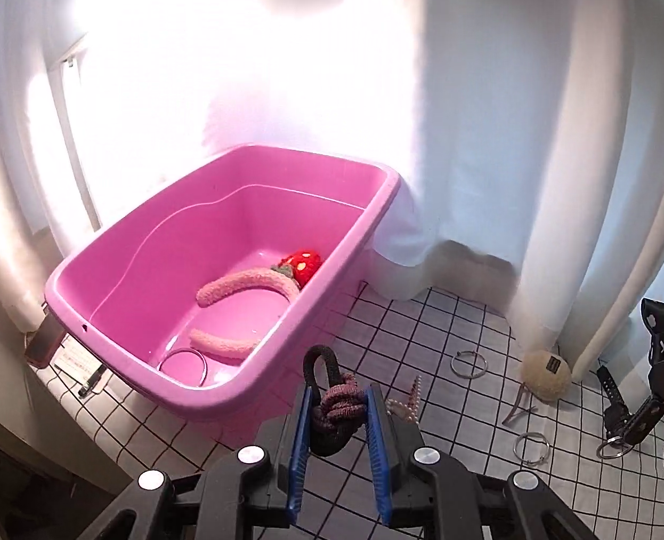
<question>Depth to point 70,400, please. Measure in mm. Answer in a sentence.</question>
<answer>Point 70,400 appears at a camera distance of 310 millimeters.</answer>
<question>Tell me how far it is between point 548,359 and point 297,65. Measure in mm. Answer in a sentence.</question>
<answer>The estimated distance from point 297,65 to point 548,359 is 523 millimeters.</answer>
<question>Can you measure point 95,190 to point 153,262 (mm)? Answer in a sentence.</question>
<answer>The distance separating point 95,190 and point 153,262 is roughly 269 millimeters.</answer>
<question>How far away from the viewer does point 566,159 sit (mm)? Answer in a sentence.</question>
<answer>The range from the camera to point 566,159 is 265 millimeters.</answer>
